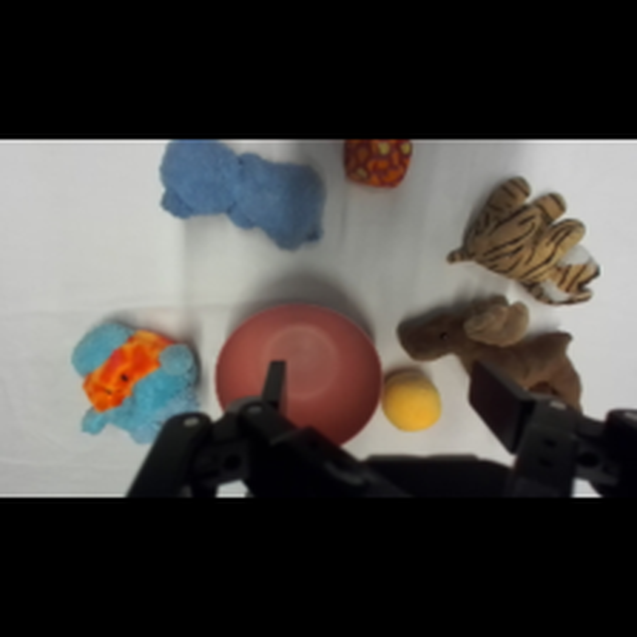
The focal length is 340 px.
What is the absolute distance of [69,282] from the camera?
38.6 cm

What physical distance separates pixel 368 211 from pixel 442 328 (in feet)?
0.484

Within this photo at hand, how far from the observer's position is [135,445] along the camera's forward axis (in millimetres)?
447

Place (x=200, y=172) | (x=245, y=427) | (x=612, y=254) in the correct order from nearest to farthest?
(x=245, y=427)
(x=200, y=172)
(x=612, y=254)

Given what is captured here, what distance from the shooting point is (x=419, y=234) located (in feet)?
1.235

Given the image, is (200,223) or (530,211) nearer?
(530,211)

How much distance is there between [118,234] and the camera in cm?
37.2

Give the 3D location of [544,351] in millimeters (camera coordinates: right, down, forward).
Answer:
(244, 31, 374)

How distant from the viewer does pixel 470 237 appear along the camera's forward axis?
1.179 ft

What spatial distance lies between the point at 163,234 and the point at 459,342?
337 mm

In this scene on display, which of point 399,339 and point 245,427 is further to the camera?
point 399,339

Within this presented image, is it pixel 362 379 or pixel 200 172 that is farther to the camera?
pixel 362 379

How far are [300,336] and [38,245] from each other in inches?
11.88

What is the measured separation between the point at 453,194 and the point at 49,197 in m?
0.425

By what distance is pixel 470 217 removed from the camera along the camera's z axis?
1.220 feet

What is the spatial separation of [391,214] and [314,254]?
3.66 inches

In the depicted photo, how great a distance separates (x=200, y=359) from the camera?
1.359 ft

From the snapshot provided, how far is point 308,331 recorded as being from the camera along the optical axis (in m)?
0.404

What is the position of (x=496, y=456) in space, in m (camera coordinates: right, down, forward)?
(0.237, 0.179, 0.461)

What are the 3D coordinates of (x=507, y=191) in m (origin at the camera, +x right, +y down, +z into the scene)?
(0.190, -0.133, 0.348)

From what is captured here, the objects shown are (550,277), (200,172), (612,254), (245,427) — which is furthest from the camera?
(612,254)

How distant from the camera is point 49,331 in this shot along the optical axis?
402 mm

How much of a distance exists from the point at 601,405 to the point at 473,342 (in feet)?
0.753
